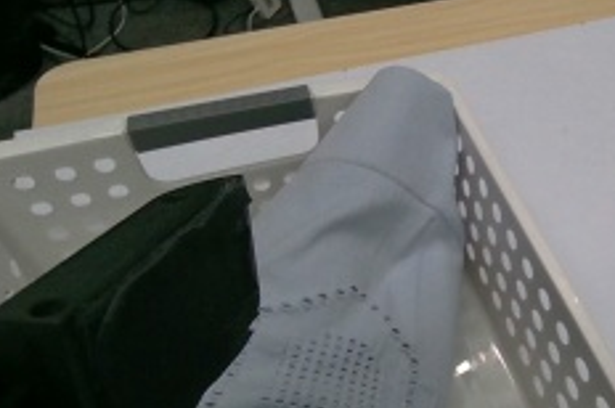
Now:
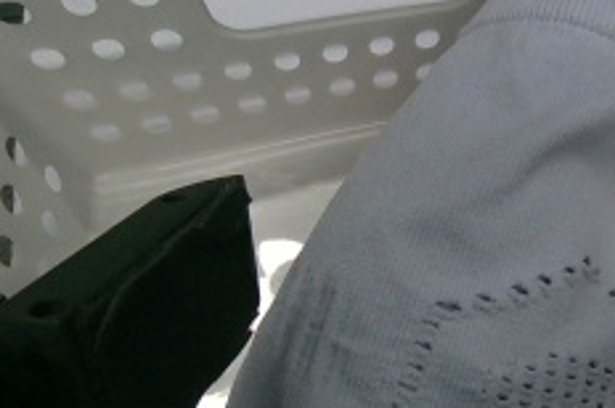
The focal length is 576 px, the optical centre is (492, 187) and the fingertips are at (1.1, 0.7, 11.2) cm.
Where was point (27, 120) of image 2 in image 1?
[23, 248]
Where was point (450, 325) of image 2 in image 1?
[265, 319]
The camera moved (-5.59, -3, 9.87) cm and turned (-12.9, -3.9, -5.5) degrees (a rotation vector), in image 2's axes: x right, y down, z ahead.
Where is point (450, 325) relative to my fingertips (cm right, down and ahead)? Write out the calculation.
Match in image 1: (265, 319)
Lens distortion: small
Without the rotation = (265, 319) rotated by (12.9, 3.9, 5.5) degrees = (309, 166)
Disparity in y = 166 − 325 = -159 px
Pixels from centre = 166 − 187 = -21 px
Depth = (focal length × move down − pixels from centre × move ahead) / disparity = (576 × (-3) − (-21) × 9.87) / (-159) = (-1728 − (-207.27)) / (-159) = -1520.73 / (-159) = 9.6 cm
Right of the camera = (x − centre x) × depth / focal length = (450 − 492) × 9.6 / 576 = -0.7 cm
Down from the camera = (y − centre y) × depth / focal length = (325 − 187) × 9.6 / 576 = 2.3 cm
Offset = (right, down, depth) − fingertips = (-0.7, 2.3, 9.6) − (1.1, 0.7, 11.2) = (-1.8, 1.6, -1.6) cm
Between the fingers? maybe
